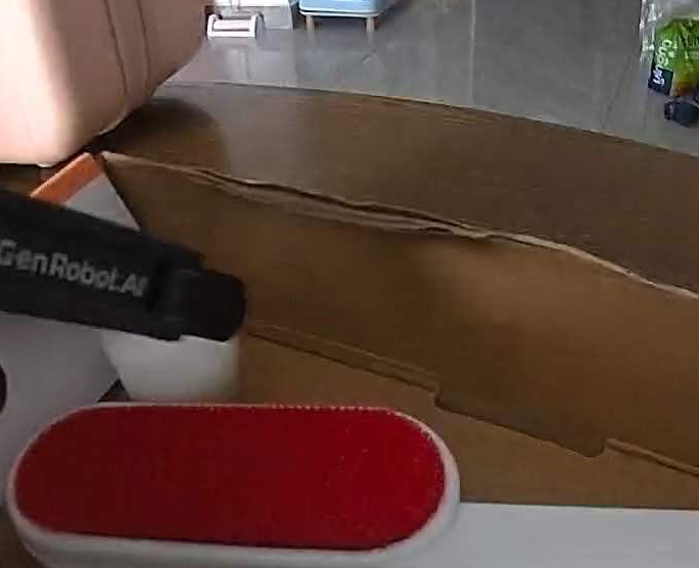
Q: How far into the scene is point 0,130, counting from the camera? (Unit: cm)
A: The depth is 39.1 cm.
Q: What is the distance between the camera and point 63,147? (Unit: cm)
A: Point 63,147 sits about 39.1 cm away.
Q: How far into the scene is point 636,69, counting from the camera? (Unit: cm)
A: The camera is 243.3 cm from point 636,69.
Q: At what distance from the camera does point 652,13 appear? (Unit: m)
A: Its depth is about 2.271 m.
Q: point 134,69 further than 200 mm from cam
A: Yes
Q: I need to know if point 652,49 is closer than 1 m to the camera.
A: No
